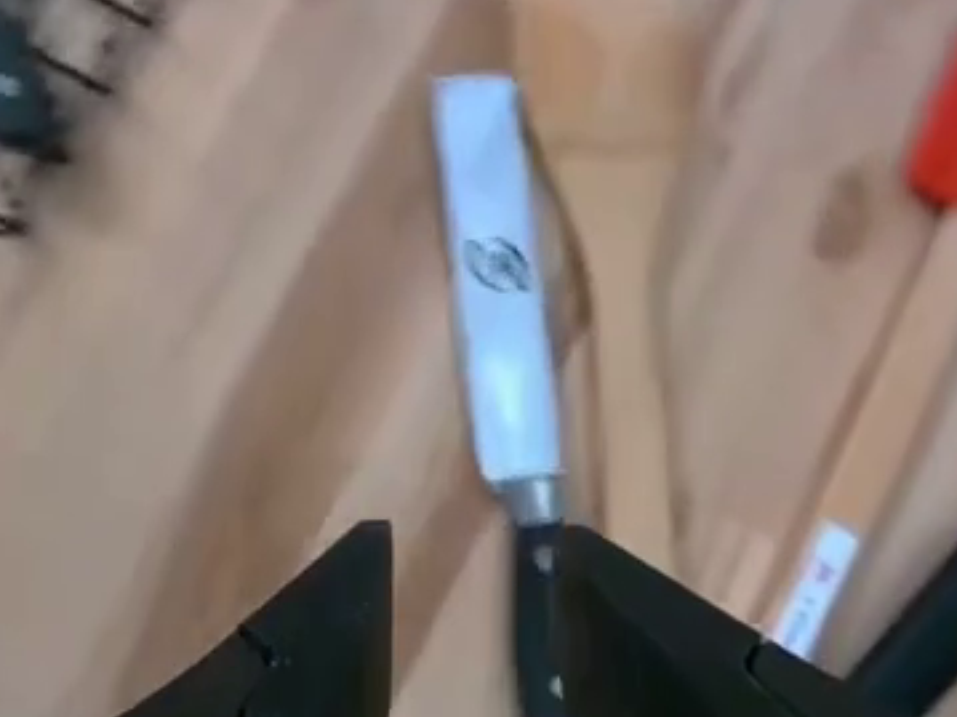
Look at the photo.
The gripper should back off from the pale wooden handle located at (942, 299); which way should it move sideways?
Left
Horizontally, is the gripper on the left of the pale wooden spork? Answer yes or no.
Yes
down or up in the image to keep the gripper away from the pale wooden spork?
Down
